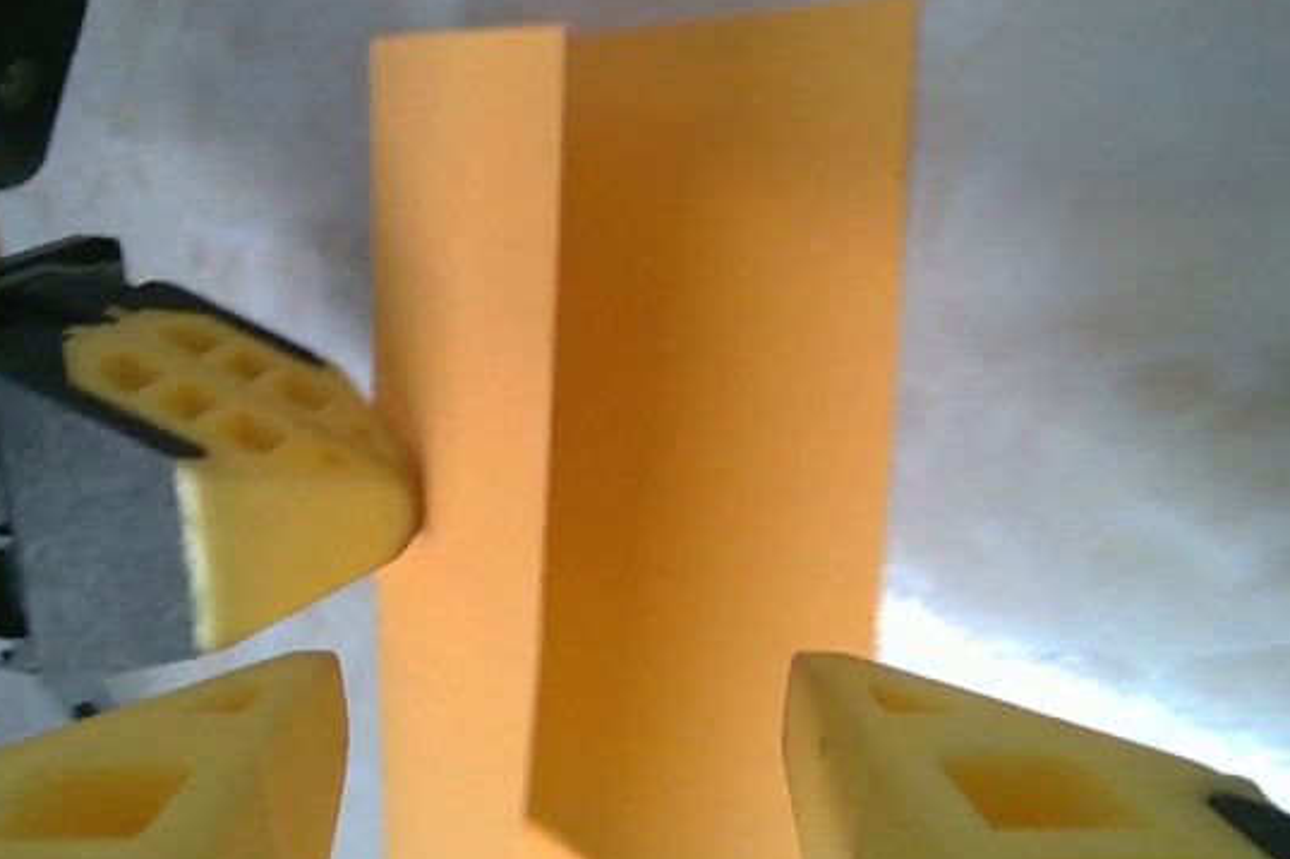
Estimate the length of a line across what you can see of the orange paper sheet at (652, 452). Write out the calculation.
Actual size ≈ 7.8 cm
Opposite edges: (416, 452), (888, 452)
Size in the image = 888 - 416 = 472 px
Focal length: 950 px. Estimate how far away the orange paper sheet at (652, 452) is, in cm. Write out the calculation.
Depth = focal length × actual size / size in the image = 950 × 7.8 / 472 = 15.7 cm
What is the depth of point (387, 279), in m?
0.167
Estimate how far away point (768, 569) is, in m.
0.160
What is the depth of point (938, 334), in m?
0.132
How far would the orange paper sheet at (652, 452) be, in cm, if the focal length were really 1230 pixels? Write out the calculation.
Depth = focal length × actual size / size in the image = 1230 × 7.8 / 472 = 20.3 cm
